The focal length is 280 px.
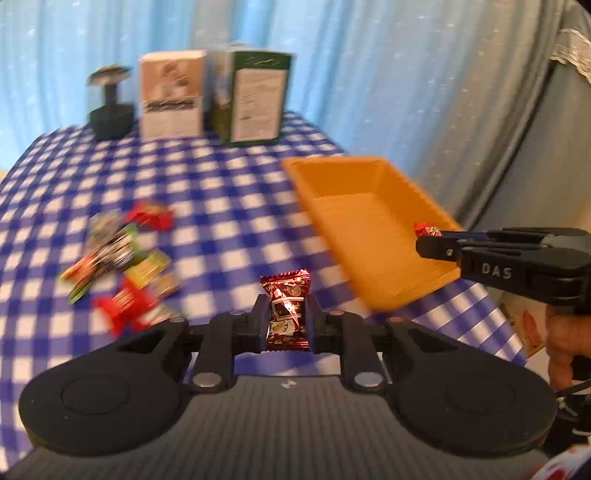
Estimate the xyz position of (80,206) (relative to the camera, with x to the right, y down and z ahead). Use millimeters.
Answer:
(-325, -43, 343)

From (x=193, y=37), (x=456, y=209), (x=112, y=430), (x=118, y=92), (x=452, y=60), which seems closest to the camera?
(x=112, y=430)

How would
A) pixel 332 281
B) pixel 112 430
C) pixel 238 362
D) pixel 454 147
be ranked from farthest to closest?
pixel 454 147 > pixel 332 281 > pixel 238 362 > pixel 112 430

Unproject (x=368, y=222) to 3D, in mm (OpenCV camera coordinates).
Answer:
(131, -19, 436)

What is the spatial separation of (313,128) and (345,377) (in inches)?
27.60

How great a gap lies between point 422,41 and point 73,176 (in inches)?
40.71

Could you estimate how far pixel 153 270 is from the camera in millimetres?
288

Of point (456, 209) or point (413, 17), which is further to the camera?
point (456, 209)

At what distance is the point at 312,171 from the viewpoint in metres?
0.43

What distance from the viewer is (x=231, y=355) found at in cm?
7.2

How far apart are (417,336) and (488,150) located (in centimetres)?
123.4

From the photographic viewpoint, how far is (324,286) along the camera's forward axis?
1.076 feet

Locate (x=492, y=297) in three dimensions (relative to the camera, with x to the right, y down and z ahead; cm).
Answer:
(100.8, 31.5, 106.2)

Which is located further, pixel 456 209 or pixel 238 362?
pixel 456 209

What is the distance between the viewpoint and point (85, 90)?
63.5 centimetres

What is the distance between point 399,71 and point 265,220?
2.439 ft

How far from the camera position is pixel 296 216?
414 millimetres

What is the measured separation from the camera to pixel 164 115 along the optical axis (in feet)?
1.65

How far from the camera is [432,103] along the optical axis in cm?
86.5

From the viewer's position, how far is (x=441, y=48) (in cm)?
69.5

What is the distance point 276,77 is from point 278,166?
178 millimetres

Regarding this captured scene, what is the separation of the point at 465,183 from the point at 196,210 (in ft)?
3.78

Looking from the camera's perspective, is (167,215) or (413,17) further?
(413,17)
